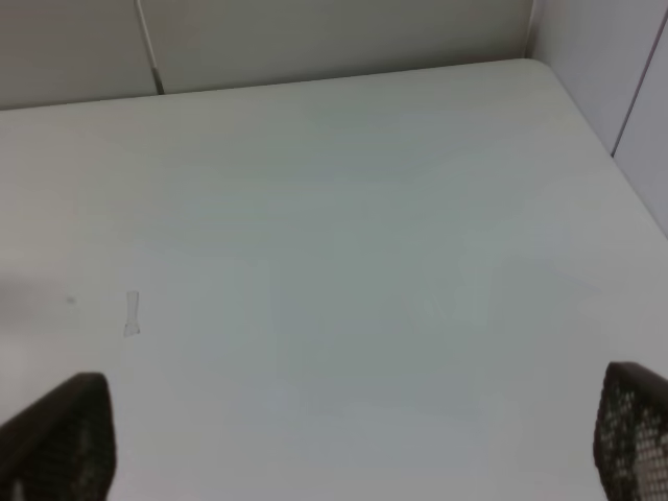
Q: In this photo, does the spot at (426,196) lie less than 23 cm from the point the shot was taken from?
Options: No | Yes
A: No
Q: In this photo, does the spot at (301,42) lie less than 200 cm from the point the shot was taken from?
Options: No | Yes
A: Yes
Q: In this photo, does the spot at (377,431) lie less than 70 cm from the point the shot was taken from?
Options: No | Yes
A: Yes
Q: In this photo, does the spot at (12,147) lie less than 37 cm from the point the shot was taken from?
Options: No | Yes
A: No
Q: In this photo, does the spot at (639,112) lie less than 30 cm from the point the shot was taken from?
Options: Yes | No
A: No
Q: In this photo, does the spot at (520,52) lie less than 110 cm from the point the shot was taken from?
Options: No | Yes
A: Yes
